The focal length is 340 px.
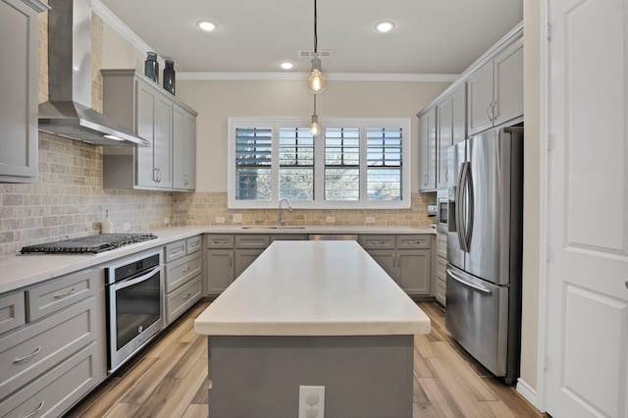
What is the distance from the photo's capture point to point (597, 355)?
1.63 metres

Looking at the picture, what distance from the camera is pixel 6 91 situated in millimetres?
1657

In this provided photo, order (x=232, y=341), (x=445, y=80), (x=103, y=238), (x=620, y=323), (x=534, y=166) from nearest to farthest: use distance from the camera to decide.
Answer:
(x=232, y=341) < (x=620, y=323) < (x=534, y=166) < (x=103, y=238) < (x=445, y=80)

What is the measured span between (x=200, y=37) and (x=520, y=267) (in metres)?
3.60

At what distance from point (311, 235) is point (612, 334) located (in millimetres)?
2825

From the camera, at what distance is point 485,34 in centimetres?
344

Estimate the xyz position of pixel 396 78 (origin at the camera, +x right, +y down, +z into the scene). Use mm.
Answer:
(1118, -1753, 4566)

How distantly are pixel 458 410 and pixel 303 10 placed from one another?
3.29 m

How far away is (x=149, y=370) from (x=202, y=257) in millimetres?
1677

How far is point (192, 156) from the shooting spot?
4.47 m

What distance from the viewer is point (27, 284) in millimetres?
1576

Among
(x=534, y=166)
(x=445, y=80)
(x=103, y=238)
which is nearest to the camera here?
(x=534, y=166)

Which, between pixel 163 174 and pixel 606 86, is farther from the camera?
pixel 163 174

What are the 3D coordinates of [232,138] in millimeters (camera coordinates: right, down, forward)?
(-1105, -946, 4566)

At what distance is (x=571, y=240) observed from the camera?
179cm

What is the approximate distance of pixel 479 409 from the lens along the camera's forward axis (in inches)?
78.9

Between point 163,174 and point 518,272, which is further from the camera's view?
point 163,174

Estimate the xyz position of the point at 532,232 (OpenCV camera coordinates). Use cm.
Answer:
(135, 14, 209)

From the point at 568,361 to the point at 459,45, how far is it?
3211 mm

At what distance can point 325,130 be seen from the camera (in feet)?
15.1

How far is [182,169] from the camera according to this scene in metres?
4.11

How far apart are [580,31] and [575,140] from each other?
22.0 inches

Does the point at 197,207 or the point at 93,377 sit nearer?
the point at 93,377
